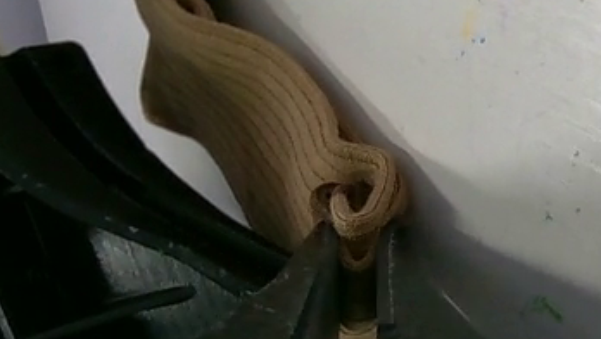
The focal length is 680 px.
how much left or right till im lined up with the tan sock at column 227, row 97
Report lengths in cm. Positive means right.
-3.6
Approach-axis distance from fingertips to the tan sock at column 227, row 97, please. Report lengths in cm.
4.2
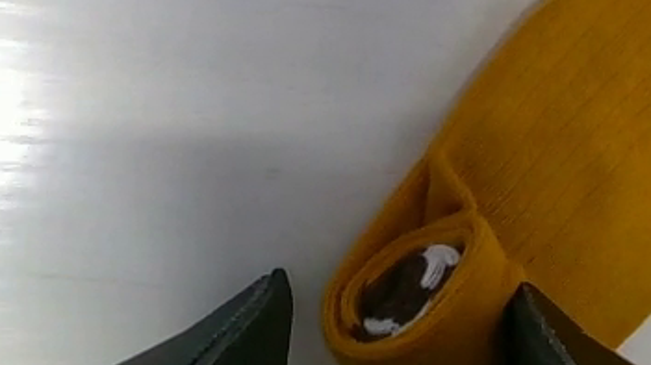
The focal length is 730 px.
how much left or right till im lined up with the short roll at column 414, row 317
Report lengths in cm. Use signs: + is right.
0.4
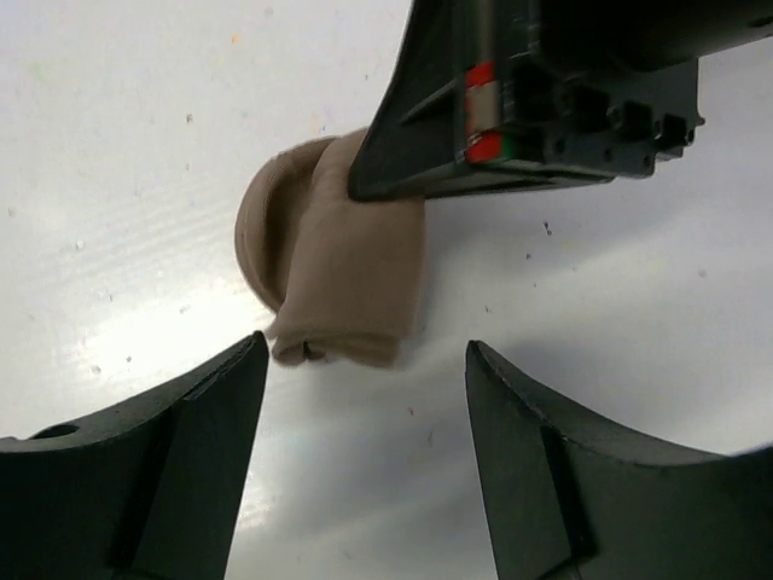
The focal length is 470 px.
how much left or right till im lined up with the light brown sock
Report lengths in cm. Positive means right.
-1.0
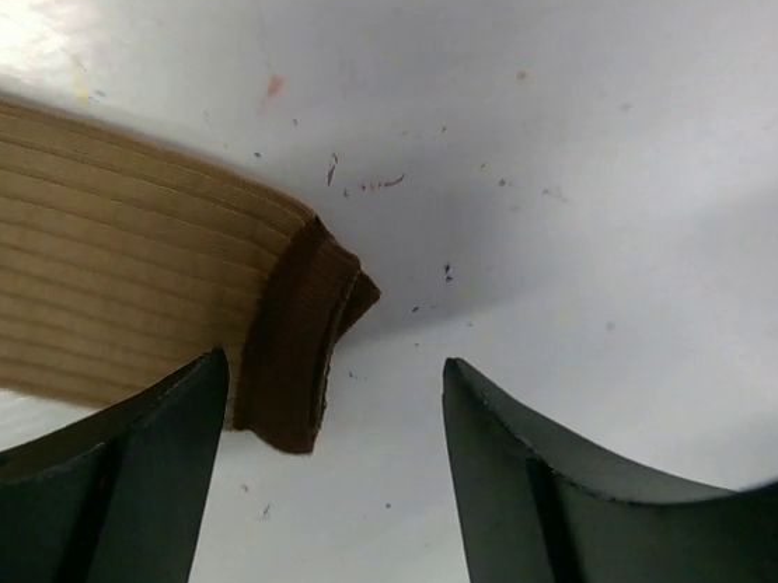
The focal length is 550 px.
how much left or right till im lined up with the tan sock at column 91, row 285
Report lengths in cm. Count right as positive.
-6.7
